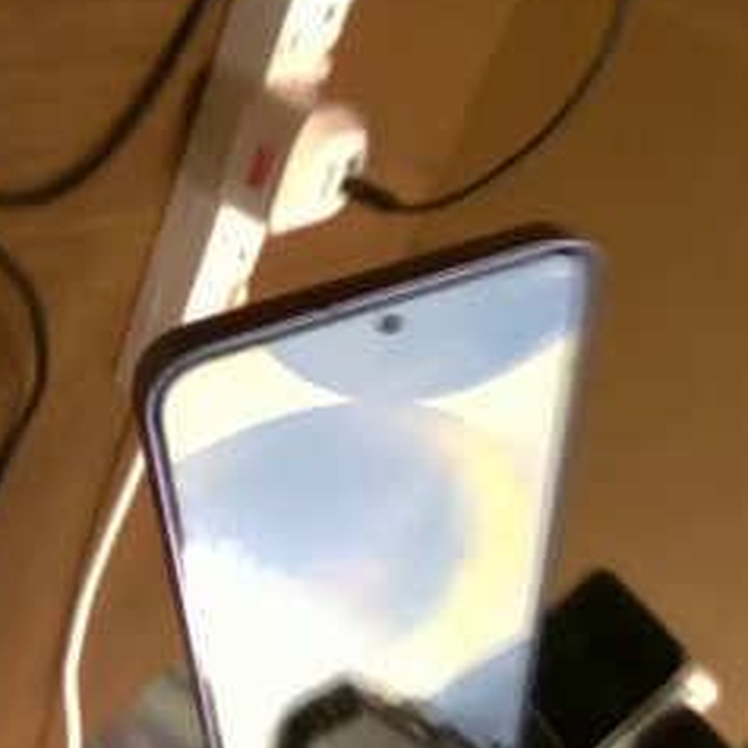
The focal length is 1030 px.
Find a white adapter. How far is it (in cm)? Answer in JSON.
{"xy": [276, 153], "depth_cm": 38.2}
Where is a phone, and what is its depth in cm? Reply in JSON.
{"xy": [358, 405], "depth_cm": 15.5}
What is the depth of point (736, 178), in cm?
71.6
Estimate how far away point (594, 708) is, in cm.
26.5
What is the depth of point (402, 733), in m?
0.206
